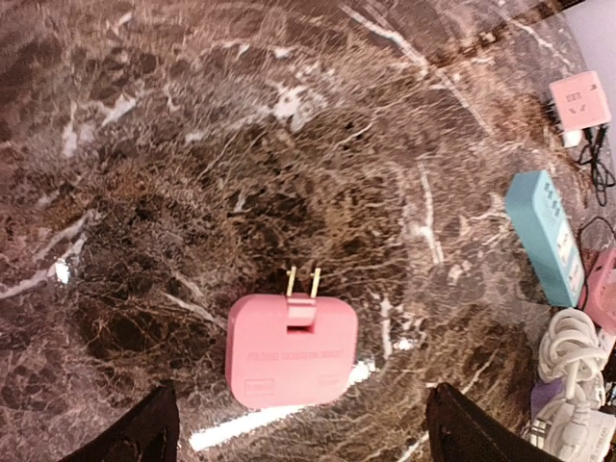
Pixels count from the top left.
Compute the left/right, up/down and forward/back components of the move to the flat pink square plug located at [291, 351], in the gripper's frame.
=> 7 millimeters left, 26 millimeters down, 52 millimeters forward
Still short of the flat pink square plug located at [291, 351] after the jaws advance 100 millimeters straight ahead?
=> no
